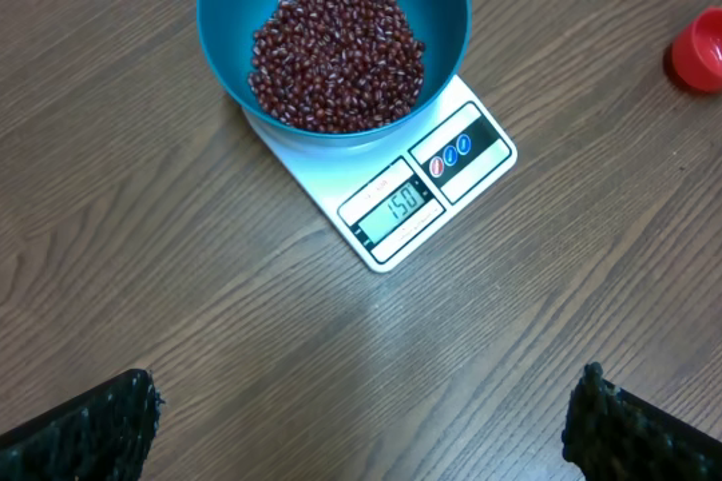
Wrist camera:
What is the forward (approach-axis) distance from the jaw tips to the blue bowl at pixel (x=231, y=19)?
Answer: Around 259 millimeters forward.
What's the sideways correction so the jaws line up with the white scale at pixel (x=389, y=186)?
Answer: I'd say 15 millimeters right.
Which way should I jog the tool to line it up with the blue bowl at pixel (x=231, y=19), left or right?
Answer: Left for the blue bowl at pixel (x=231, y=19).
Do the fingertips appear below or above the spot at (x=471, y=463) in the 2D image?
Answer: The fingertips appear above the spot at (x=471, y=463) in the 2D image.
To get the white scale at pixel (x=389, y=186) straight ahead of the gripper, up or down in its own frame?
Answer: Go down.
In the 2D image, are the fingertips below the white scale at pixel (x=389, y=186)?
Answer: Yes.
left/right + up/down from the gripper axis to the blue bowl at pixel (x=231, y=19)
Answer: Shift 94 millimeters left and 79 millimeters up.
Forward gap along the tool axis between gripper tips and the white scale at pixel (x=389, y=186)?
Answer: Roughly 250 millimeters ahead of the tips.
